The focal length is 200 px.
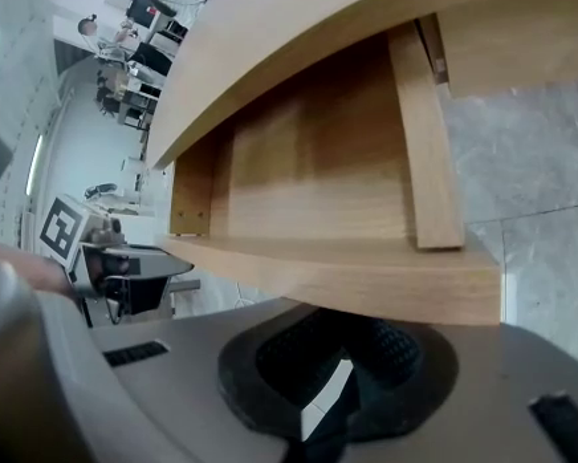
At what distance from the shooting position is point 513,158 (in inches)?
9.71

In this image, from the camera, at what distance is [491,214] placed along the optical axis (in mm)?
300

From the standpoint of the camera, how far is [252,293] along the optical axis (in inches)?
37.17

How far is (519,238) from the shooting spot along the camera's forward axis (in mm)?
259

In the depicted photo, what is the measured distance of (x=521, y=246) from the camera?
256 mm

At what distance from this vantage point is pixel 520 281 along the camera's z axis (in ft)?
0.858

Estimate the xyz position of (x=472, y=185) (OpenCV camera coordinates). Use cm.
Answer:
(40.9, -8.6, 32.3)

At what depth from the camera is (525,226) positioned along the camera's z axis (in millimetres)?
246

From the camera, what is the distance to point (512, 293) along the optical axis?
0.900ft

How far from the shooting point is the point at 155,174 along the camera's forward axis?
9.964 feet
